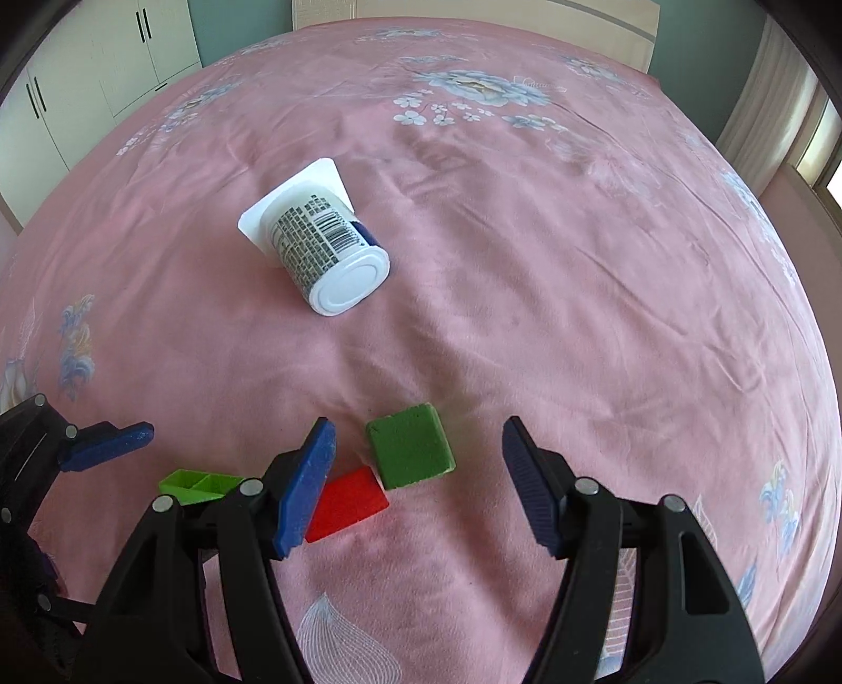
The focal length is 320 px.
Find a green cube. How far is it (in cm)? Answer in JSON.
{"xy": [410, 445], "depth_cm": 12.3}
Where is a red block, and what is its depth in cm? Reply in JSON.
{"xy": [349, 500], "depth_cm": 12.0}
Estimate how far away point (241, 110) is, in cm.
34.5
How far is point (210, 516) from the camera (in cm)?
6.3
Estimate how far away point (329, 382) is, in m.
0.16
